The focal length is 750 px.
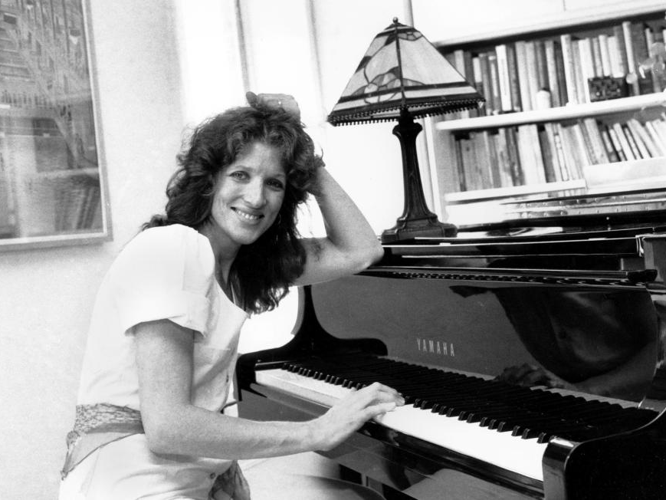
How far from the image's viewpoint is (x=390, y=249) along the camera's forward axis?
5.76 ft

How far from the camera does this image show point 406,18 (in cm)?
341

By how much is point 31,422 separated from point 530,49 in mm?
2461

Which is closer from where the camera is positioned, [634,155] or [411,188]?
[411,188]

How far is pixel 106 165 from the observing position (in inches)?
101

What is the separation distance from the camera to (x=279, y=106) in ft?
4.88

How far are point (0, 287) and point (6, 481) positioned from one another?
0.56m

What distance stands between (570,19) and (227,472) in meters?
2.52

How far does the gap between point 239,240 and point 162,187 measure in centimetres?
152

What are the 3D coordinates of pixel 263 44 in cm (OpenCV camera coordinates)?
(-33, -96, 352)

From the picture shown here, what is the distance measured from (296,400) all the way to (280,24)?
2.43 m

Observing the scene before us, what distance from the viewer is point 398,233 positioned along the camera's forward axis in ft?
6.37

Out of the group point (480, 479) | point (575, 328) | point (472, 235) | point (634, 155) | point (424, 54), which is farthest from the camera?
point (634, 155)

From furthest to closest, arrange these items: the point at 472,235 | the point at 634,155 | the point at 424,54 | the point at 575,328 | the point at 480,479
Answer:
1. the point at 634,155
2. the point at 424,54
3. the point at 472,235
4. the point at 575,328
5. the point at 480,479

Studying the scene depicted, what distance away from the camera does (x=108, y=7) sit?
8.67 feet

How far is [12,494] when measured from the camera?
2196mm

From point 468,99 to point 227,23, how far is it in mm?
1650

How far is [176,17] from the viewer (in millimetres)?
2950

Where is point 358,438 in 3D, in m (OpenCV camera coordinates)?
(0.05, 0.34, 1.36)

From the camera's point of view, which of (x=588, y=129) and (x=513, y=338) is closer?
(x=513, y=338)

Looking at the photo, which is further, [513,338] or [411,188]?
[411,188]

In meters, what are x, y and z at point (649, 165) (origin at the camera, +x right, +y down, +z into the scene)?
(1.03, -0.28, 2.48)

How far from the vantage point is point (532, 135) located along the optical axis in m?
3.32
